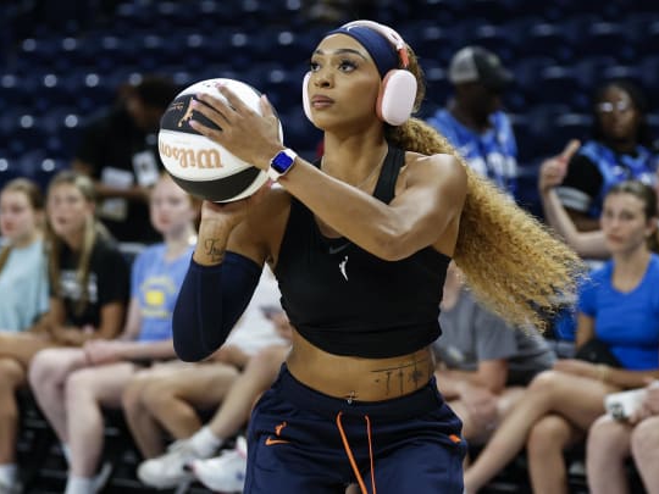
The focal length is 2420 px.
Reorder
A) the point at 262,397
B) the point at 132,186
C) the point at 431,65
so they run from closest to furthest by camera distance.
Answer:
the point at 262,397
the point at 132,186
the point at 431,65

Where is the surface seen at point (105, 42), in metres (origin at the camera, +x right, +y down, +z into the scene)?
(-2.02, -1.85, 21.87)

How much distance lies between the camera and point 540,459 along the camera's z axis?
28.9 ft

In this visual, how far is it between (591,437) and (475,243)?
2951 millimetres

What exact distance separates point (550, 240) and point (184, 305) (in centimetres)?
107

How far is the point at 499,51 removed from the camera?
17380 mm

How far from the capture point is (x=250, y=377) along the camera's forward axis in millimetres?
9882

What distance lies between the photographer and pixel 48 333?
453 inches

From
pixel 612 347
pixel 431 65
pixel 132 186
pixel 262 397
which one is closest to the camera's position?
pixel 262 397

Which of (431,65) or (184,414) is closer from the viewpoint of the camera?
(184,414)

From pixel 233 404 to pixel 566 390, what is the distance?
1576 mm

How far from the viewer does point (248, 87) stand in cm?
520

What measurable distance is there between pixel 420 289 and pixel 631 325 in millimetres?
4049

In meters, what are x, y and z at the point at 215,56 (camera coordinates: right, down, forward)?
(-0.96, -1.60, 20.43)

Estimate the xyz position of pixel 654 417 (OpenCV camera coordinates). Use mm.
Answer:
(1130, 593, 8426)

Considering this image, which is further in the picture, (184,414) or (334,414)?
(184,414)

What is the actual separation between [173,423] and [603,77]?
666cm

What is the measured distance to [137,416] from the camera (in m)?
10.2

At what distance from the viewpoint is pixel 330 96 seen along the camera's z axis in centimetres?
528

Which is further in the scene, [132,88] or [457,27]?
[457,27]

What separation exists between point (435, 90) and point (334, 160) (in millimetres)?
11545

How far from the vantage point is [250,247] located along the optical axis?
17.9 ft

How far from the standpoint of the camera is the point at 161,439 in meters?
10.4
